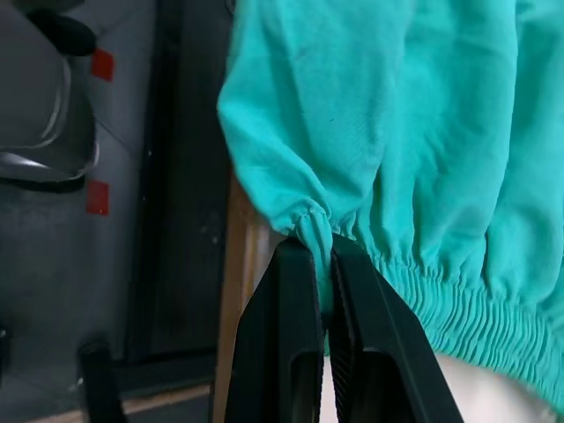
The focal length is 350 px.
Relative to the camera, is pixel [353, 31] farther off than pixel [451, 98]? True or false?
False.

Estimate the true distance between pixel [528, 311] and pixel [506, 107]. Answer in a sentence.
It's about 7.3 centimeters.

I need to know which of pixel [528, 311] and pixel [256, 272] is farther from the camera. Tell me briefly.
Farther: pixel [528, 311]

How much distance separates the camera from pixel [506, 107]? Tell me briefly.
Approximately 11.1 centimeters.

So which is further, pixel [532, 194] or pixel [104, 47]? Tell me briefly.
Pixel [104, 47].

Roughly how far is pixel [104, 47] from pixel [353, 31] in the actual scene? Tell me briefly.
Just about 80.2 centimeters.

